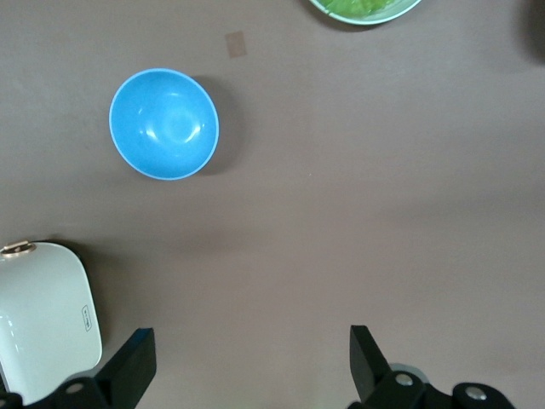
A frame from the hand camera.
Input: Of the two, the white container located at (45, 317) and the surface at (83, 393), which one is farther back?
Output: the white container located at (45, 317)
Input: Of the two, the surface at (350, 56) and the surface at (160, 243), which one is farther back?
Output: the surface at (160, 243)
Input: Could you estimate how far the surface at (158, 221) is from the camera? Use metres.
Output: 0.501 m
